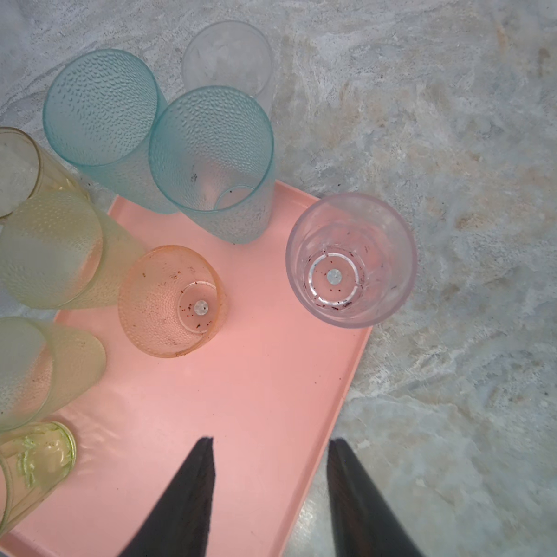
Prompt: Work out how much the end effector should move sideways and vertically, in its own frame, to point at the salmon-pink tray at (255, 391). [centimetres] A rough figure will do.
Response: left: 1 and down: 13

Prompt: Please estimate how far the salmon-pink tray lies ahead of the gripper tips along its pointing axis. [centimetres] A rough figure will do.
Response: 15

